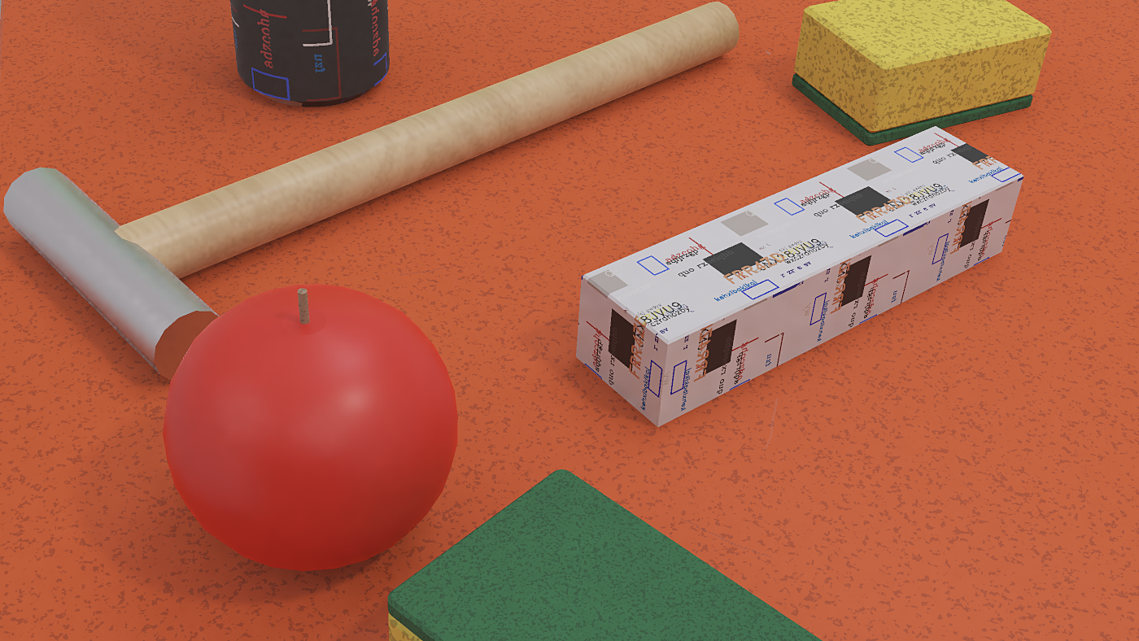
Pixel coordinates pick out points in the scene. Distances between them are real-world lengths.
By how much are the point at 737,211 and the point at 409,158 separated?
13.5cm

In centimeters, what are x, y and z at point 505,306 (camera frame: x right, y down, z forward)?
(-2.3, -0.5, 51.3)

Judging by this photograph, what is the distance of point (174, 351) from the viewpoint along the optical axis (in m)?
0.462

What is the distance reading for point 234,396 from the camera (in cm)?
36.6

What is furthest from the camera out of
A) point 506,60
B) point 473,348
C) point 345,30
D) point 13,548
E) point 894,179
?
point 506,60

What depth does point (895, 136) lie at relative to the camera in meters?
0.618

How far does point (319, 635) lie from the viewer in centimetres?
39.1

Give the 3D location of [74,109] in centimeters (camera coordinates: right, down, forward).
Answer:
(-21.2, -9.1, 60.6)

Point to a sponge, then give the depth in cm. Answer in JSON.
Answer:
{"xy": [917, 63], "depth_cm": 59.7}

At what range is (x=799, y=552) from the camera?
1.394 ft

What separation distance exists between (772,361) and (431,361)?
0.145m

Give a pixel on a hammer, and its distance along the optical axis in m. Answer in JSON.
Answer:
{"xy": [324, 182], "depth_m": 0.533}

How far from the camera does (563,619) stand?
1.184 feet

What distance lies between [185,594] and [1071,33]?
1.731ft

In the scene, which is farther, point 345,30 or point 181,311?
point 345,30

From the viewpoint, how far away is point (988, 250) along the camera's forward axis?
1.794 feet

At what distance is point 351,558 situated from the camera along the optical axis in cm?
38.7

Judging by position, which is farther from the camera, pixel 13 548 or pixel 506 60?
pixel 506 60

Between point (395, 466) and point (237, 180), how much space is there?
23.5cm
